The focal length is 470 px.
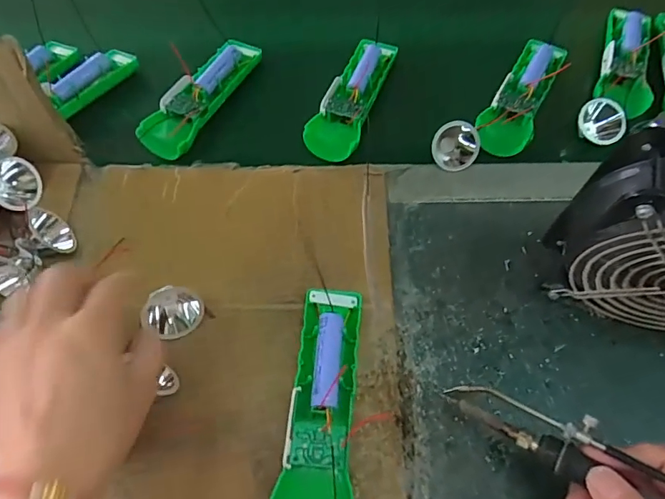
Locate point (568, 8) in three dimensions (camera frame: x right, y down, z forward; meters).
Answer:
(0.264, -0.269, 0.524)

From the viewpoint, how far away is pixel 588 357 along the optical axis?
14.04 inches

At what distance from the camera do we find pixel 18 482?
201 millimetres

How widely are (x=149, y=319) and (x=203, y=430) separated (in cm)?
8.6

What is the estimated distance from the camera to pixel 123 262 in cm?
37.8

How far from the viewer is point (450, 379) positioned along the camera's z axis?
1.145ft

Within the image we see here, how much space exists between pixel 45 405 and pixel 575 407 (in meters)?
0.333

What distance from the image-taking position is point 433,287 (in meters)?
0.380

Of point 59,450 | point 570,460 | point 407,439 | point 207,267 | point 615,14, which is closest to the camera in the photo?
point 59,450

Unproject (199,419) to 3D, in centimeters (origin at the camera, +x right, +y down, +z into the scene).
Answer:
(-9.3, 11.9, 33.0)

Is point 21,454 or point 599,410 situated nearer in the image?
point 21,454

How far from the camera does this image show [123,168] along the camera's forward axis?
1.358 ft

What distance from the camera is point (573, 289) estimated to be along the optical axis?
0.347 meters

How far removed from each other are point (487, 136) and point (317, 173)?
15.9cm

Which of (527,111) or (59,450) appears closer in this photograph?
(59,450)

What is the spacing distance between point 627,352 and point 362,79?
319 millimetres

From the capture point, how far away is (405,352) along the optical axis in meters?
0.356

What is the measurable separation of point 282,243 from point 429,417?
0.175 meters

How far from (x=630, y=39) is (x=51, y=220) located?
1.743ft

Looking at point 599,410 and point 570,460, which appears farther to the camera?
point 599,410

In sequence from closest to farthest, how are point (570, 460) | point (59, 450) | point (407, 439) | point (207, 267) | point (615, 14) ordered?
point (59, 450), point (570, 460), point (407, 439), point (207, 267), point (615, 14)

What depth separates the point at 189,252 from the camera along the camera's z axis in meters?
0.386

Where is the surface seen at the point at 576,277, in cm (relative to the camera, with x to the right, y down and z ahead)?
(17.4, 2.0, 33.3)
